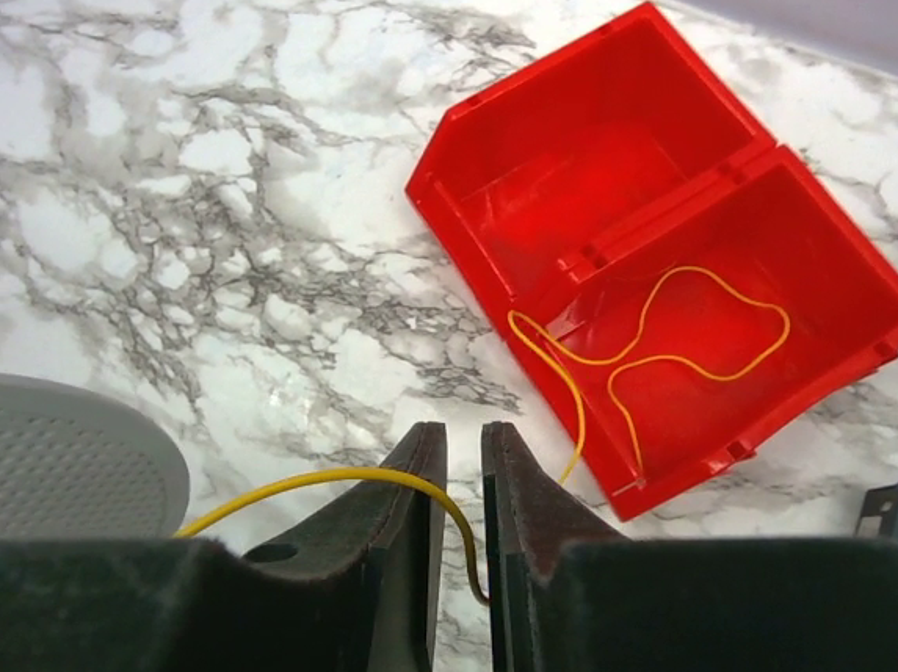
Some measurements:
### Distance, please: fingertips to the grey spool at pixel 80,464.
The grey spool at pixel 80,464 sits 9.9 cm from the gripper's fingertips.

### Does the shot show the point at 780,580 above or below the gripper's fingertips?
In the shot, the point at 780,580 is below the gripper's fingertips.

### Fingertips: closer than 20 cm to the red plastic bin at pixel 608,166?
No

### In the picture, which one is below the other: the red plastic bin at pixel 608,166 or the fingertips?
The fingertips appear below the red plastic bin at pixel 608,166 in the picture.

